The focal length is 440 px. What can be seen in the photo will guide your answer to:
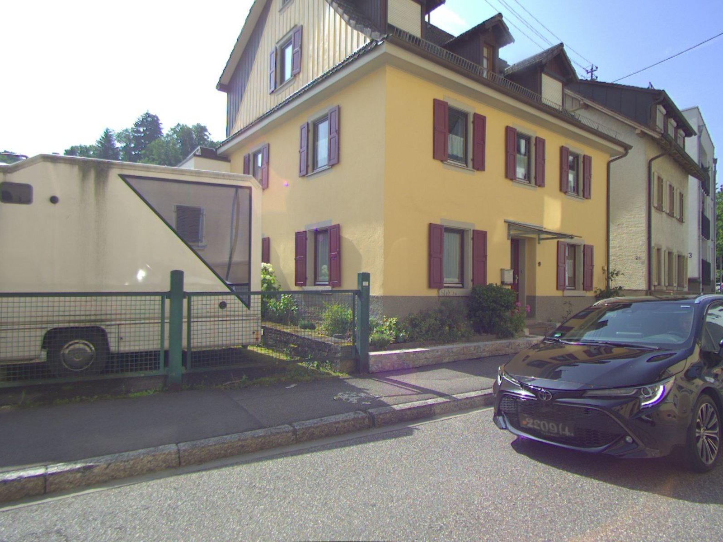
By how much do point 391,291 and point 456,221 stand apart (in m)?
2.58

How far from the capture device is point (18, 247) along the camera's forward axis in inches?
235

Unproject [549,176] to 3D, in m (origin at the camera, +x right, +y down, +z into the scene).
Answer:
(5.35, -2.60, 12.89)

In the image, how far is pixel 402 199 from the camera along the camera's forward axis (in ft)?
30.7

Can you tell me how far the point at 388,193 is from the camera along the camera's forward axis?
9.09m

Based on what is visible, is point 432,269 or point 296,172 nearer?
point 432,269

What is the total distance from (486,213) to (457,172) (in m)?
1.36

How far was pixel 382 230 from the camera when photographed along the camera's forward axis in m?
8.99

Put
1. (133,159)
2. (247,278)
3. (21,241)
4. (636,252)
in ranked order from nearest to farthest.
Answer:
(21,241) < (133,159) < (247,278) < (636,252)

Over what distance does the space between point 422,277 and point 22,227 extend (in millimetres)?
7085

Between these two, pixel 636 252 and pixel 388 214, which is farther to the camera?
pixel 636 252

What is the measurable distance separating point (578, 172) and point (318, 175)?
837 centimetres

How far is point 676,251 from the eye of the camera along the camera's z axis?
21.6 m

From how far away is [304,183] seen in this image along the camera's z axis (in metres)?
11.3

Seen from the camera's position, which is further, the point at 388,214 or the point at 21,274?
the point at 388,214

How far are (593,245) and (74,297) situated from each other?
47.0 ft

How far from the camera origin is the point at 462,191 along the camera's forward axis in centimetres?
1060

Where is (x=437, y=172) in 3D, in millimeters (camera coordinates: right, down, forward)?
(1685, -2107, 9972)

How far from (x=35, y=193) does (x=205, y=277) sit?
8.35 feet

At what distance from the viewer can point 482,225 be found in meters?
11.0

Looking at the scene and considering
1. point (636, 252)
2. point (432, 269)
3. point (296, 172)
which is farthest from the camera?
point (636, 252)

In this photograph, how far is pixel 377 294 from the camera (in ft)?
29.4

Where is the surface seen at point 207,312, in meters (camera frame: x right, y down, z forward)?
(-2.54, 0.65, 7.22)
